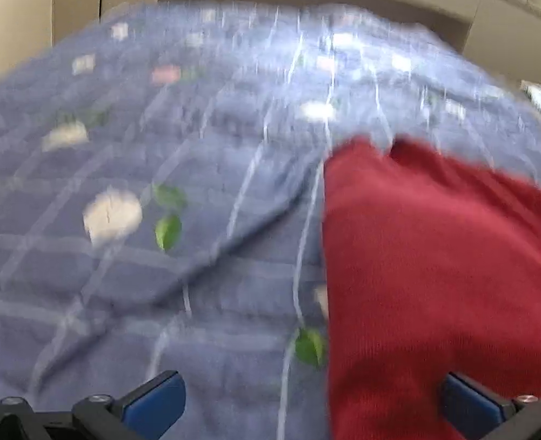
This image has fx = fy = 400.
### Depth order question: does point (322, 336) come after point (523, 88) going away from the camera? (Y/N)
N

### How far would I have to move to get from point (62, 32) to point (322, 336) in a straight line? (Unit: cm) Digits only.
196.5

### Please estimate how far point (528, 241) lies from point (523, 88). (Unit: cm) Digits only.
115.6

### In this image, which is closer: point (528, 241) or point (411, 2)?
point (528, 241)

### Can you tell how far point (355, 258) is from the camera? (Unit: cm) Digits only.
19.3

